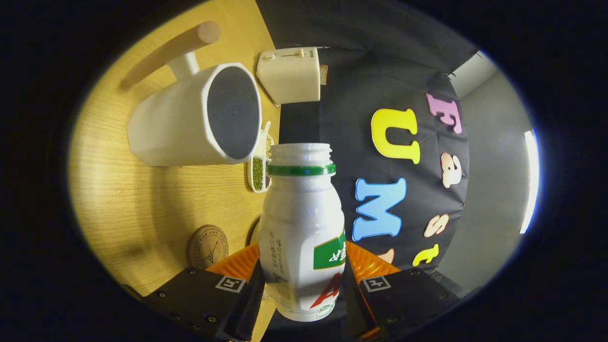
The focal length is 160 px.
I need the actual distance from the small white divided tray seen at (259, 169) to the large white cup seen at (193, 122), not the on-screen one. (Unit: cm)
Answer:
roughly 30.2 centimeters
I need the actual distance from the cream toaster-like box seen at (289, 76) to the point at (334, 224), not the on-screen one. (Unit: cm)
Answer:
roughly 41.3 centimeters
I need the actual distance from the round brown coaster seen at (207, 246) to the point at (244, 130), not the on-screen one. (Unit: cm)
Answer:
roughly 18.0 centimeters
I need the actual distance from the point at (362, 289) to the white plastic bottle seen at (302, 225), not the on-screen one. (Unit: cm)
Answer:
roughly 5.5 centimeters
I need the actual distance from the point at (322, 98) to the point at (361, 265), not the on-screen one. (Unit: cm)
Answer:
roughly 79.9 centimeters
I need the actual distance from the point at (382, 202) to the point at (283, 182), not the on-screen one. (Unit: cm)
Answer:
roughly 75.5 centimeters
